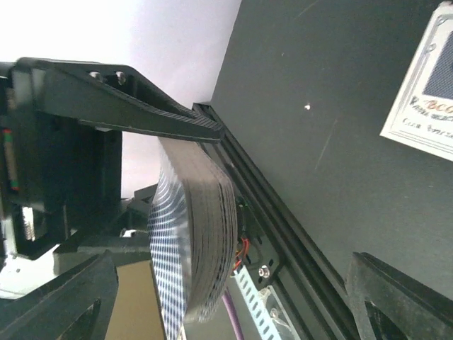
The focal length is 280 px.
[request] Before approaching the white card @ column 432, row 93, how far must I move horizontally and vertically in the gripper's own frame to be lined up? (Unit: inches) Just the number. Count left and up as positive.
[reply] [-5.2, 1.5]
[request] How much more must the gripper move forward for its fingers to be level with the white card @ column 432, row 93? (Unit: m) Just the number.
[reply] 0.116
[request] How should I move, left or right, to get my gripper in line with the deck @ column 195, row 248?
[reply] left
